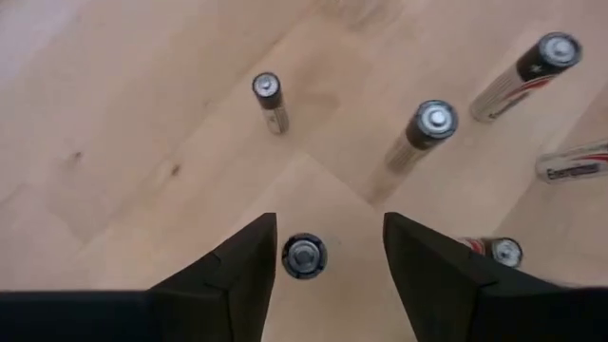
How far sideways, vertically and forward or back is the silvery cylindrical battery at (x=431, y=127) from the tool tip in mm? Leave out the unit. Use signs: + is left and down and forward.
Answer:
[-31, -35, 3]
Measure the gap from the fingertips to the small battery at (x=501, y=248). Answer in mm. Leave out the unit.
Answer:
54
